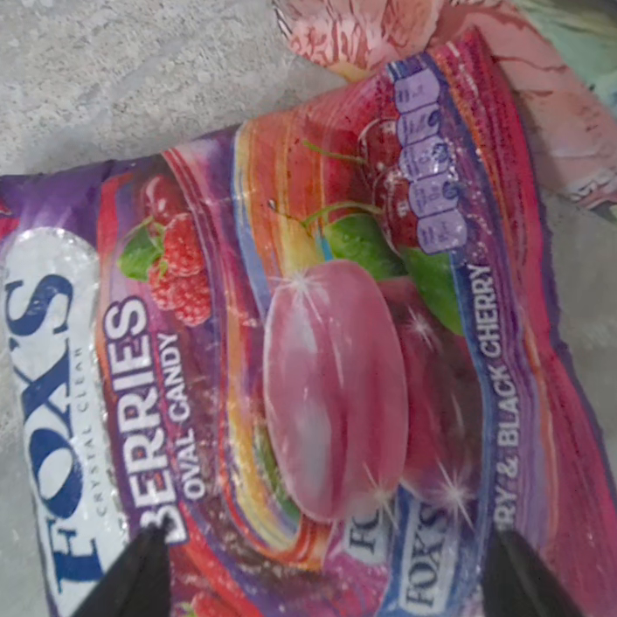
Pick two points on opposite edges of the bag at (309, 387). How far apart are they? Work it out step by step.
Actual size ≈ 13.3 cm
Edge pixels: (28, 460), (555, 325)
Size in pixels = √((555 − 28)² + (460 − 325)²) = 544 px
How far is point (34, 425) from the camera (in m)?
0.148
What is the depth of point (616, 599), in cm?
13.4
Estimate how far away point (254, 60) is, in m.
0.181
